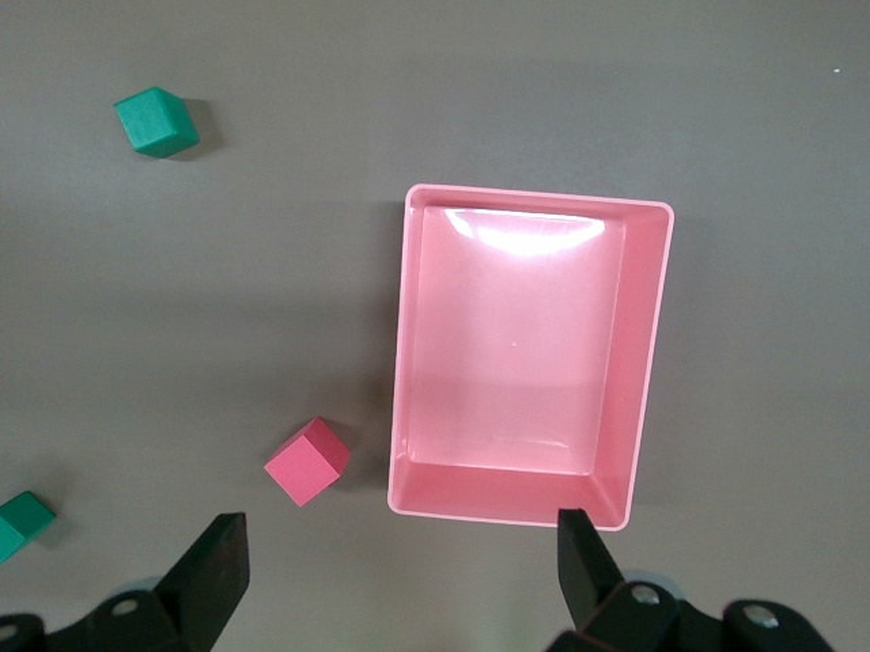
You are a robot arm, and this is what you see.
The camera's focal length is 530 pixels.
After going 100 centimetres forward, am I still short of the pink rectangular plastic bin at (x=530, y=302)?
no
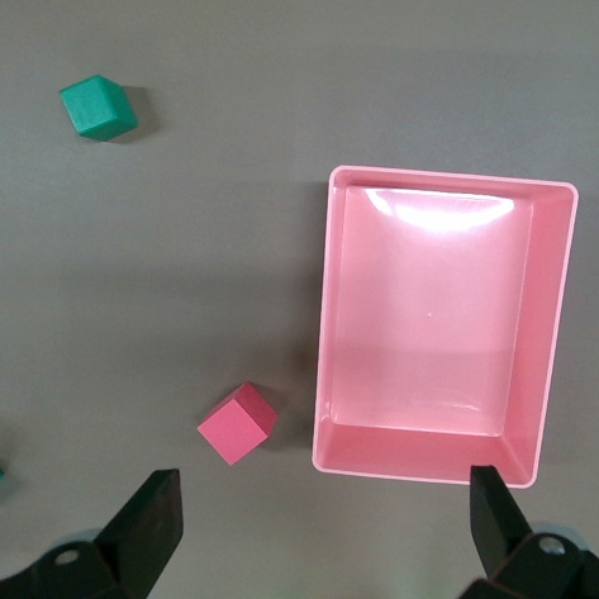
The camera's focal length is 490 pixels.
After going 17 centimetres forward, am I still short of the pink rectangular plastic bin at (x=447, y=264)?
yes
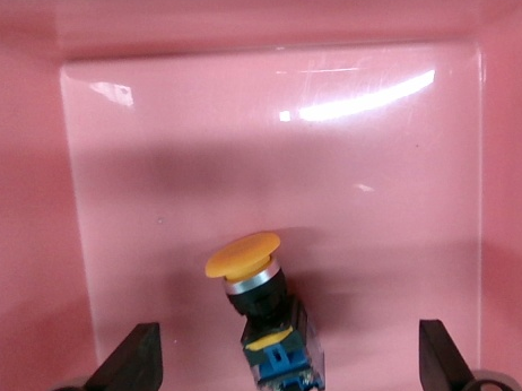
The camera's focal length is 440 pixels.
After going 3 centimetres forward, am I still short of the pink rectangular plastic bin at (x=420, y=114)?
yes
